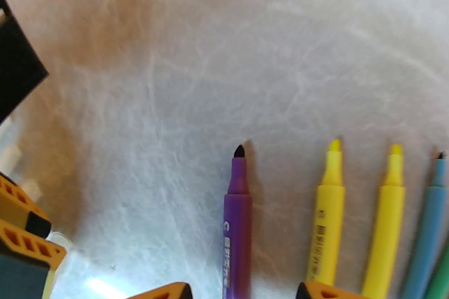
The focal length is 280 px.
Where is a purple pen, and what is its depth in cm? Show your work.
Pixel: (237, 200)
Edges: (223, 244), (250, 245)
Size in the image = √((250 - 223)² + (245 - 244)²) = 27 px
True size ≈ 1.4 cm
Depth = focal length · true size / size in the image = 280 · 1.4 / 27 = 14.5 cm
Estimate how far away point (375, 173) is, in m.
0.152
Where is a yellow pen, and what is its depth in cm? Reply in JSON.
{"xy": [391, 205], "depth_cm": 13.7}
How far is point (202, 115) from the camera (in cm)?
16.1
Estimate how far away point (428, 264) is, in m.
0.127
